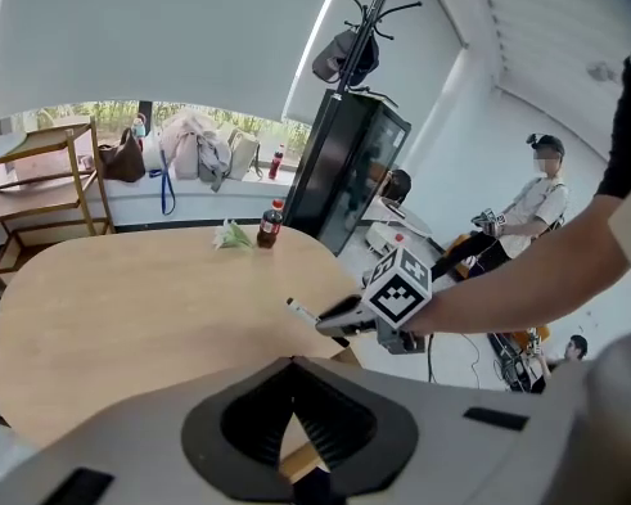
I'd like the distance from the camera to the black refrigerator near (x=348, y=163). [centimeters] approximately 98.6 cm
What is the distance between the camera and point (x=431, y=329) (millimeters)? approximately 246 mm
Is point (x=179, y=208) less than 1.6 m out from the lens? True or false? true
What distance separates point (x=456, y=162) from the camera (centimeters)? approximately 218.5 cm
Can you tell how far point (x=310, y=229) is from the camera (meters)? approximately 1.233 m
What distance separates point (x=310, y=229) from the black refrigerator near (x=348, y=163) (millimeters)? approximately 458 mm
